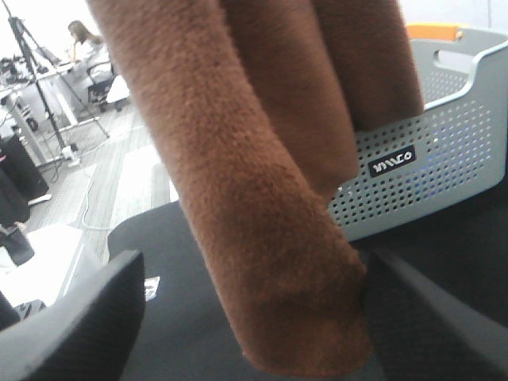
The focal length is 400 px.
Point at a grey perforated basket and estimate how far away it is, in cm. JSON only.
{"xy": [431, 160], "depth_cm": 51.5}
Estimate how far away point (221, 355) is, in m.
0.452
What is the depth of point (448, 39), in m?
0.659
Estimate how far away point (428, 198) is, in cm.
53.5
